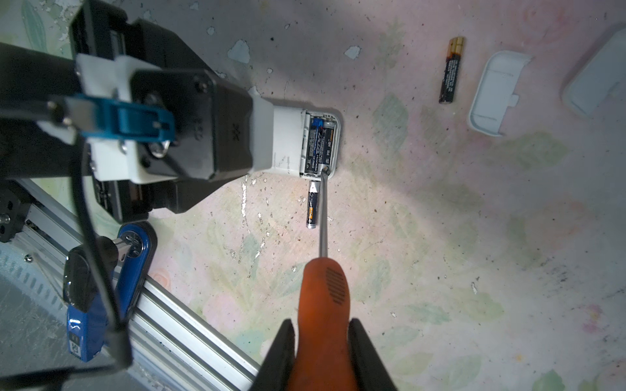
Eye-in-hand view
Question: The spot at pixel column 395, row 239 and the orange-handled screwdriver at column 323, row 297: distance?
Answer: 15 cm

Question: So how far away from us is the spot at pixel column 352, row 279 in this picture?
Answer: 22 cm

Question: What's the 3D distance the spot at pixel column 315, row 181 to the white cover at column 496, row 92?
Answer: 16 cm

